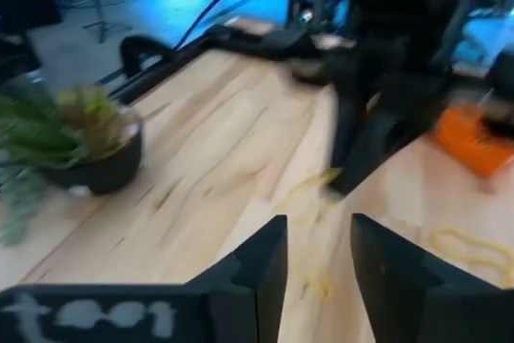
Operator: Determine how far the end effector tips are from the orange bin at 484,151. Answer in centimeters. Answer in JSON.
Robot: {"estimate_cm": 34.9}
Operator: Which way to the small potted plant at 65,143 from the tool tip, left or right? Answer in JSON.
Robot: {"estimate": "left"}
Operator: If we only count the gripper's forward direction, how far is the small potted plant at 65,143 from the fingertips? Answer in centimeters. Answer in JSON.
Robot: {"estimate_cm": 14.0}
